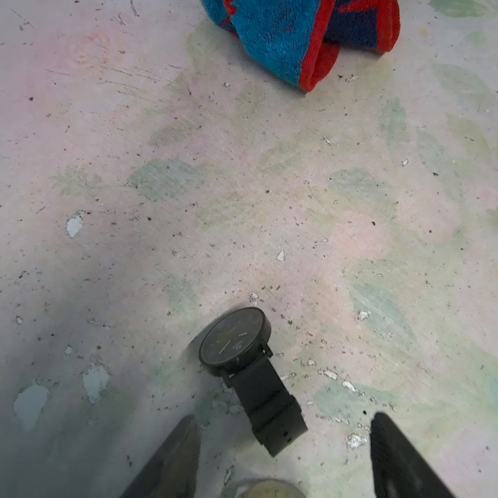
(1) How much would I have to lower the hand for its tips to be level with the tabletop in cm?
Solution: about 8.3 cm
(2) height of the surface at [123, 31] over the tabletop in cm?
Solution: about 0.0 cm
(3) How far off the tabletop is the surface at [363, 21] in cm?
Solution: about 3.1 cm
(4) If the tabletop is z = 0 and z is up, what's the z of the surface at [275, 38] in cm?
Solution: about 3.1 cm
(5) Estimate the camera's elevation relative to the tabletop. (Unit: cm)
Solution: about 18.8 cm
